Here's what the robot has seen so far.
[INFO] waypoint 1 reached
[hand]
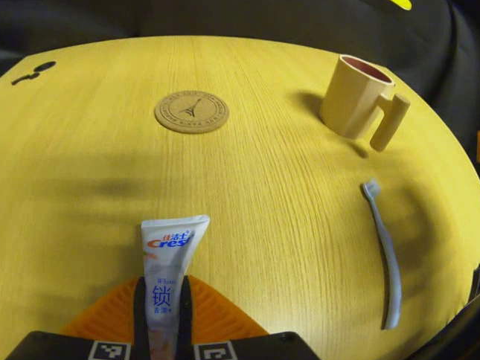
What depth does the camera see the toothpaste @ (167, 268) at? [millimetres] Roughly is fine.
129
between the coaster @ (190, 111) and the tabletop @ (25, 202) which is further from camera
coaster
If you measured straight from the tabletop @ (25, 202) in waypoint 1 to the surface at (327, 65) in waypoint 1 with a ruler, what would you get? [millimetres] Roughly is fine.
634
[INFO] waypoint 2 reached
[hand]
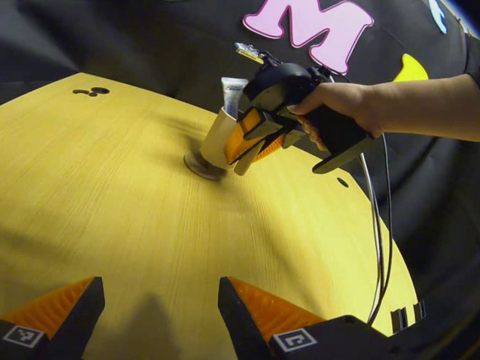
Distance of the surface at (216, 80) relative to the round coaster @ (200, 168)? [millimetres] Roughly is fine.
370
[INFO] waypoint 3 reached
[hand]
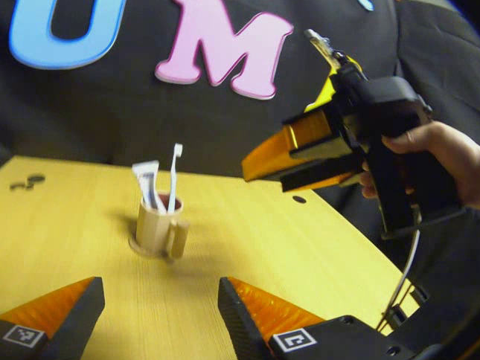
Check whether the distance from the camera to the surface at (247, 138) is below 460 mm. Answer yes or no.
no
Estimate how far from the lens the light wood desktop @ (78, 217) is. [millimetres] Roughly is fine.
397
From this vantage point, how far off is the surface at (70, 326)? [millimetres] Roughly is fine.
68
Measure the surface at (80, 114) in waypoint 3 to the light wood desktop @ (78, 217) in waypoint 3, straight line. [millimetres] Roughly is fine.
315
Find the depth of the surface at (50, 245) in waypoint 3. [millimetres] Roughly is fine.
300
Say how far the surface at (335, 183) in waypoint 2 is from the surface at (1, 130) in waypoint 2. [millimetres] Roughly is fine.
898
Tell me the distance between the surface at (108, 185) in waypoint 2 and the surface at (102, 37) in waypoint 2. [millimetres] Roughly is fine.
533
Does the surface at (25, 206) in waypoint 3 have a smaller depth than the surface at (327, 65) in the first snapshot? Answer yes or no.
yes
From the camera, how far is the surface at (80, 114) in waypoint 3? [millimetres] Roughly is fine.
490
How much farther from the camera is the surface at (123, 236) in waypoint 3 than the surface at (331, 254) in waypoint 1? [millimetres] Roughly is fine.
211
